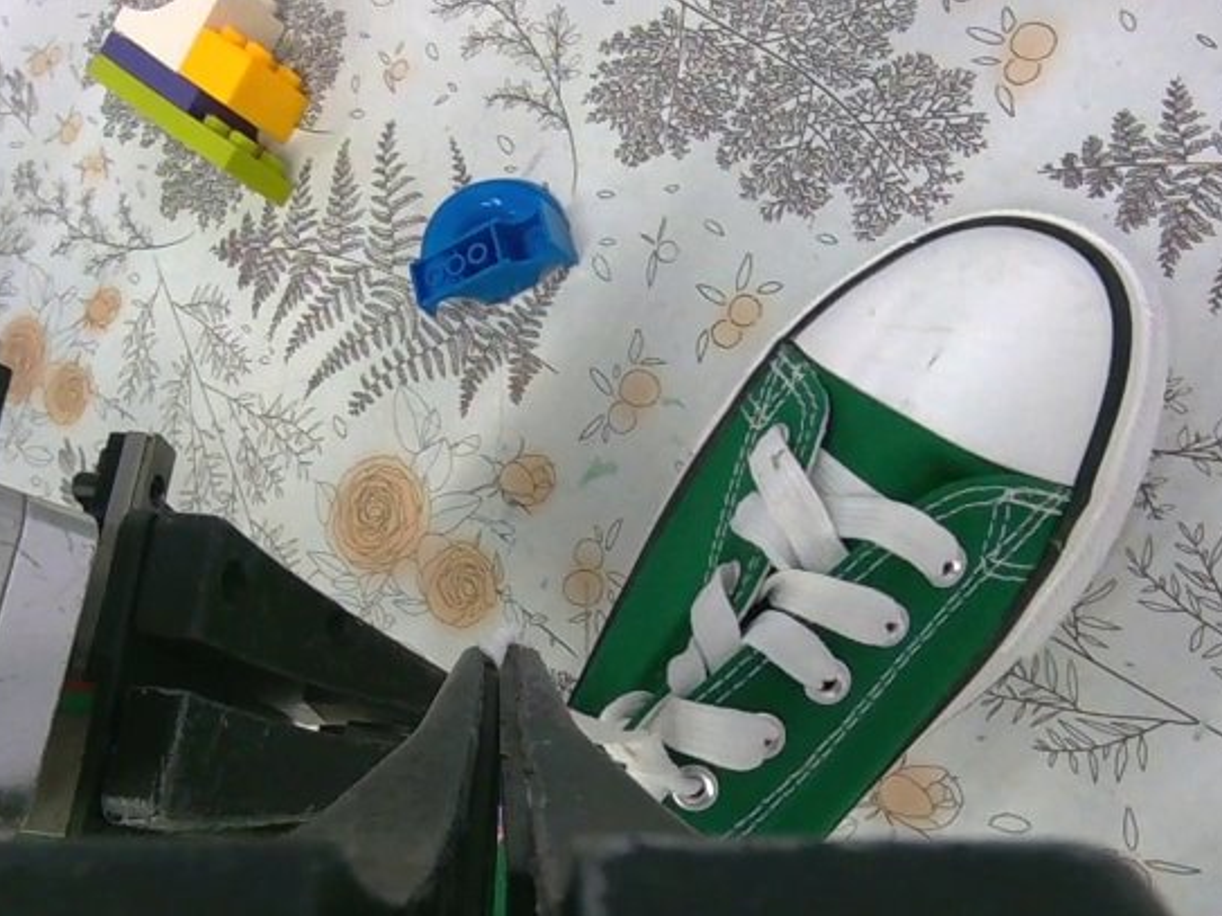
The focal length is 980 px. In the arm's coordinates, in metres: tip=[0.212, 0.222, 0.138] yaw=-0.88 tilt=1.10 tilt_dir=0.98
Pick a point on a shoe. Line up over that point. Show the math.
Shoe: at (878, 548)
Spot straight below the gripper: (658, 676)
Error right in the picture ≈ 0.044 m
Error up in the picture ≈ 0.026 m
Picture right, in the arm's axes = (cos(yaw), sin(yaw)) = (cos(-0.88), sin(-0.88)) = (0.637, -0.771)
Picture up, in the arm's axes = (-sin(yaw), cos(yaw)) = (0.771, 0.637)
Move = error right × picture right + error up × picture up = 0.044 × (0.637, -0.771) + 0.026 × (0.771, 0.637) = (0.048, -0.017) m
Target = tip + move = (0.212, 0.222) + (0.048, -0.017) = (0.260, 0.205) m
Length of the move = √(0.048² + (-0.017)²) = 0.051 m
Lined up to begin with (within 0.02 m)? 0.051 ≥ 0.02, so no
